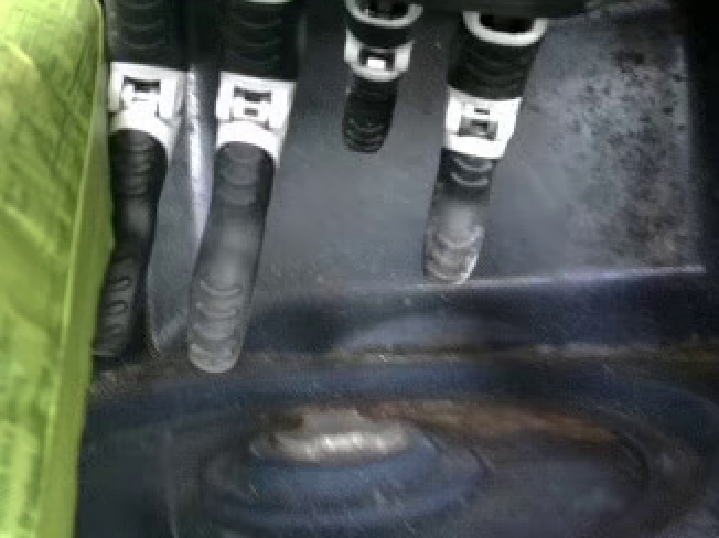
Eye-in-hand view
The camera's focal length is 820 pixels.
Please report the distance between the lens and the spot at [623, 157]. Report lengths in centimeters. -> The spot at [623, 157] is at a depth of 35.6 centimeters.
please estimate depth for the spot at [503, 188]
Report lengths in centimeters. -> From the viewpoint of this photo, the spot at [503, 188] is 37.5 centimeters away.
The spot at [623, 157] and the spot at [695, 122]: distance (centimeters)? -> Measured in 3D, the distance from the spot at [623, 157] to the spot at [695, 122] is 3.6 centimeters.
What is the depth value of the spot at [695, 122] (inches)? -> The spot at [695, 122] sits 13.5 inches from the camera.
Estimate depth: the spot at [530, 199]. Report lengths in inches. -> In this image, the depth of the spot at [530, 199] is roughly 14.6 inches.
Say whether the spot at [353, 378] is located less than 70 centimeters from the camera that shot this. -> yes
